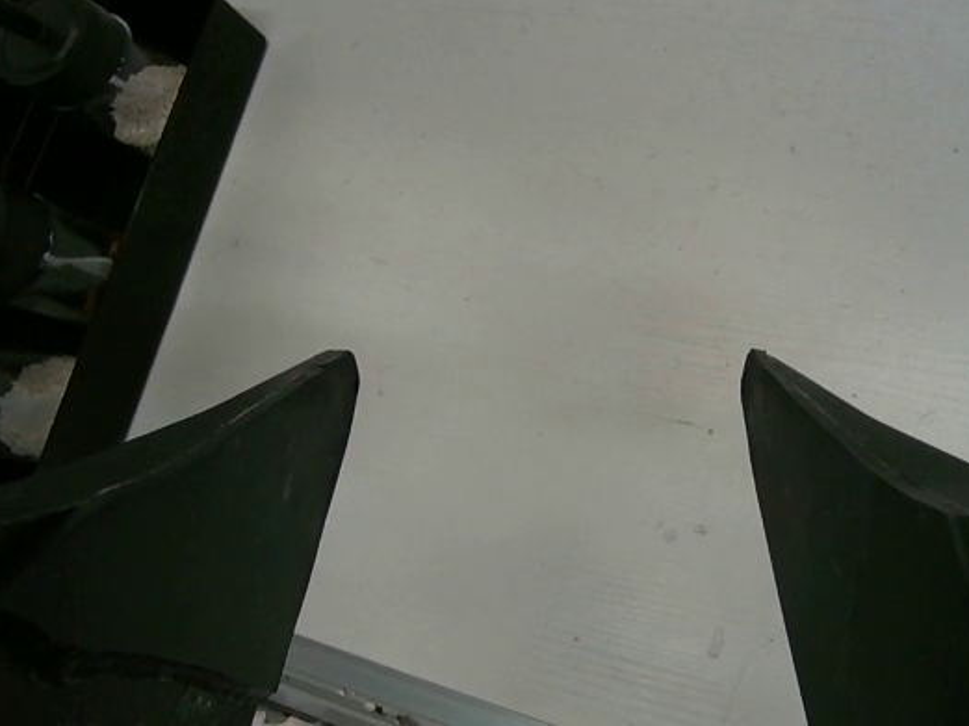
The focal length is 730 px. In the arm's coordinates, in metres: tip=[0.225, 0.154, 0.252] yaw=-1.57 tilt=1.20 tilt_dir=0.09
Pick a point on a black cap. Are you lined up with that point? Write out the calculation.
Black cap: pixel (67, 75)
Spot straight below the gripper: (675, 460)
Gap right in the picture ≈ -0.306 m
Gap up in the picture ≈ 0.197 m
Picture right, in the arm's axes = (cos(yaw), sin(yaw)) = (cos(-1.57), sin(-1.57)) = (0.001, -1.000)
Picture up, in the arm's axes = (-sin(yaw), cos(yaw)) = (1.000, 0.001)
Move = gap right × picture right + gap up × picture up = -0.306 × (0.001, -1.000) + 0.197 × (1.000, 0.001) = (0.197, 0.306) m
New position = tip + move = (0.225, 0.154) + (0.197, 0.306) = (0.422, 0.460) m
Length of the move = √(0.197² + 0.306²) = 0.364 m
Lined up (within 0.02 m)? 0.364 ≥ 0.02, so no
